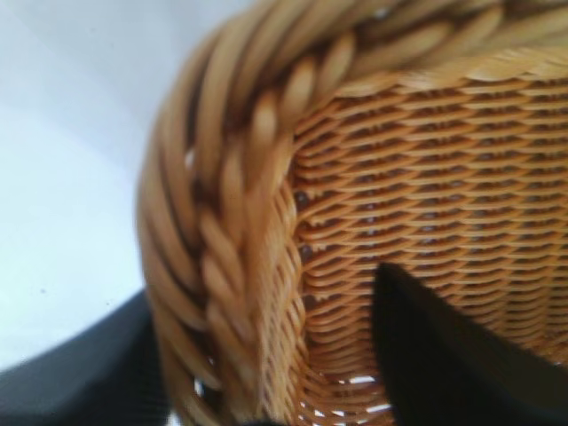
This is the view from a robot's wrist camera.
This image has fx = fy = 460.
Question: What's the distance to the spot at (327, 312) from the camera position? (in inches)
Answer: Approx. 6.7 in

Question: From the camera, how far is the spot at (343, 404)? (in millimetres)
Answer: Approx. 182 mm

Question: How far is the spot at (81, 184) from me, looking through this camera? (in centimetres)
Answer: Approx. 15.6 cm

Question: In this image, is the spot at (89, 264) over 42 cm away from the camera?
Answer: No

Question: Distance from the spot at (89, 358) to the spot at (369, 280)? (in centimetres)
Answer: Approx. 11.2 cm

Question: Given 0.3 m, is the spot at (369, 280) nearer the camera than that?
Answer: Yes

